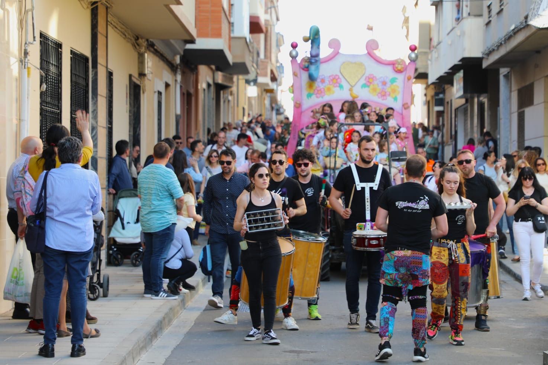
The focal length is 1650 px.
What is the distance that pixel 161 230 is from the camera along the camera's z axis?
19573 millimetres

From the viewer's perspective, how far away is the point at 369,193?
1717 centimetres

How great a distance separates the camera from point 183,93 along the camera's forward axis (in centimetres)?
4701

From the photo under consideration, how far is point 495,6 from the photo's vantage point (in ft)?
143

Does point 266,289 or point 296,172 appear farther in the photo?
point 296,172

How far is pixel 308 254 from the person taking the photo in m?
17.9

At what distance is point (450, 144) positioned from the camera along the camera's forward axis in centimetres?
7162

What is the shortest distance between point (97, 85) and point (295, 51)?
9.12m

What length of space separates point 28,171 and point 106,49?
11.8 metres

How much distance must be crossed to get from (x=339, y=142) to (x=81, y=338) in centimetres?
1664

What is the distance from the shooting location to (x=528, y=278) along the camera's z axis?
2160 cm

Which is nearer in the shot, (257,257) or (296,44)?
(257,257)

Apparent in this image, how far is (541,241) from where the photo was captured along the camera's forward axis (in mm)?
21882

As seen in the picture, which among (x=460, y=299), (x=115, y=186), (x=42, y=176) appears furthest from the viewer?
(x=115, y=186)

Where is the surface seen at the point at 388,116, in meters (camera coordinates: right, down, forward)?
(2.37, -1.37, 34.28)

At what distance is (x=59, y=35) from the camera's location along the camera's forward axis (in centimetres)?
2199

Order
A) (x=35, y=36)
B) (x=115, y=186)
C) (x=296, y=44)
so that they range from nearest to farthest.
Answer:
1. (x=35, y=36)
2. (x=115, y=186)
3. (x=296, y=44)

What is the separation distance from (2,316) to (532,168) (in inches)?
355

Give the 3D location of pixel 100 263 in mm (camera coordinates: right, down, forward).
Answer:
(-2039, 959, 19449)

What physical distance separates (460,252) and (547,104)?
920 inches

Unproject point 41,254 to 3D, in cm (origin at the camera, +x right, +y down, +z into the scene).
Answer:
(-188, 58, 1336)

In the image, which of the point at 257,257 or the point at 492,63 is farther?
the point at 492,63

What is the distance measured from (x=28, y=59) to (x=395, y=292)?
6.58m
